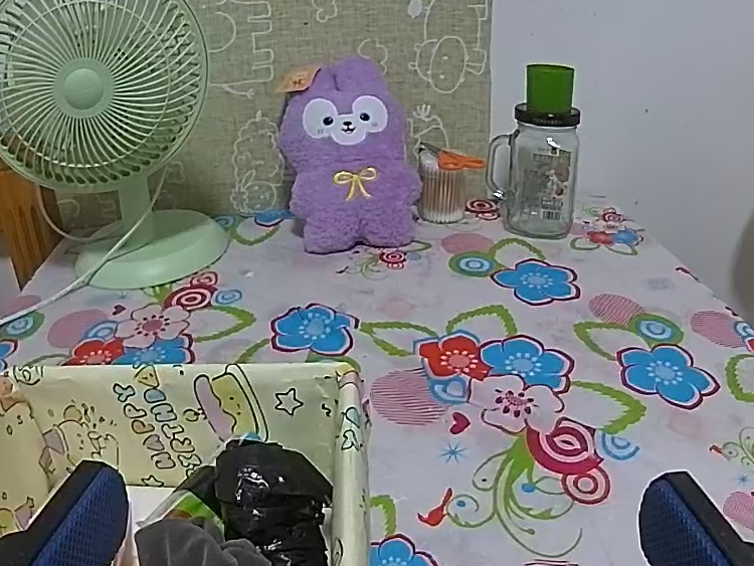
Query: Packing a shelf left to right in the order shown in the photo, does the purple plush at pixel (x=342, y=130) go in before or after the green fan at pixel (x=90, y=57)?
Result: After
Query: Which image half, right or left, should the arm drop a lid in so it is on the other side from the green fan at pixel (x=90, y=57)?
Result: Right
